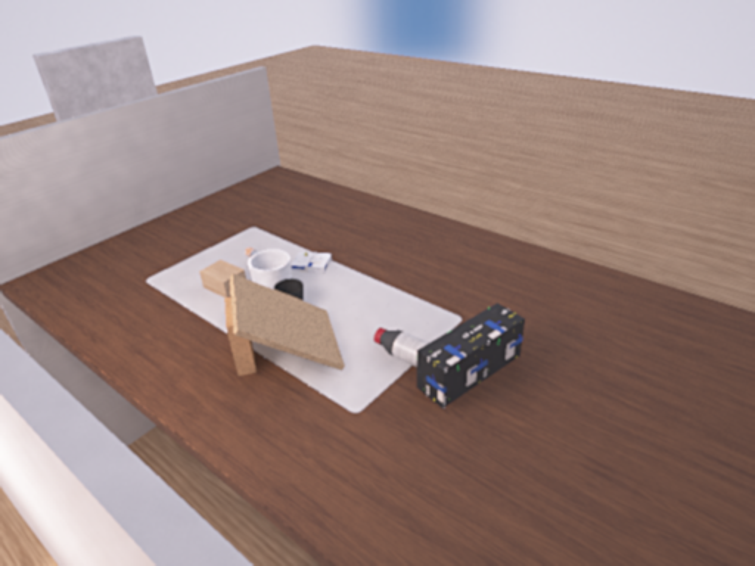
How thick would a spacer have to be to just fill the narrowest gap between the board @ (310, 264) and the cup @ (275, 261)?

3.3 centimetres.

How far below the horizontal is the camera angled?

34°.

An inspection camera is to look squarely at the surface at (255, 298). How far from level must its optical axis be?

53°.

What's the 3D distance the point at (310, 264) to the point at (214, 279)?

20.4 centimetres.

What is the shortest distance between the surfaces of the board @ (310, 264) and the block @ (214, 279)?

10.1 centimetres.

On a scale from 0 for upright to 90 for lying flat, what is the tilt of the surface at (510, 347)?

0°.

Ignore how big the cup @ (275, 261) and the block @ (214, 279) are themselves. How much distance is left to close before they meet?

1.9 centimetres.

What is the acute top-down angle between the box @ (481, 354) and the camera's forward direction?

53°.

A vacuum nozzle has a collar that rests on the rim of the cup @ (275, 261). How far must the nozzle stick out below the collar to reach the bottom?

6.7 centimetres.

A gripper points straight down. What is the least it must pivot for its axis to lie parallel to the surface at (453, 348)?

90°.

